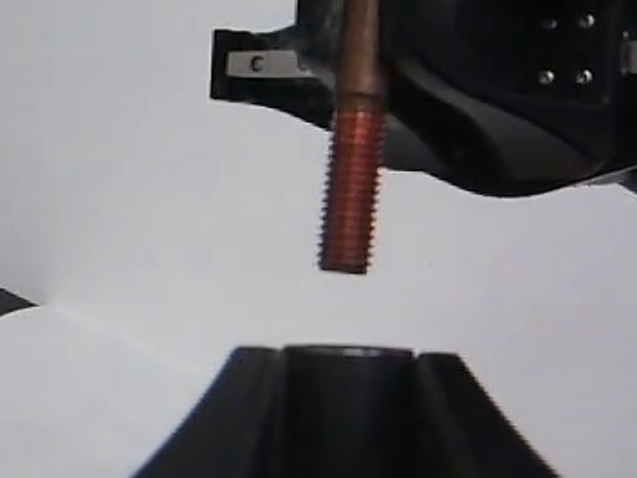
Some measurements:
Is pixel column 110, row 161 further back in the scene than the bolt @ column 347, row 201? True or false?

true

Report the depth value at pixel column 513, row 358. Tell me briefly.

I'd estimate 723 mm.

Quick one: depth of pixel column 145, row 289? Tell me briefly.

Estimated at 845 mm.

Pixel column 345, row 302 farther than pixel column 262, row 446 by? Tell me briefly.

It's 672 mm deeper.

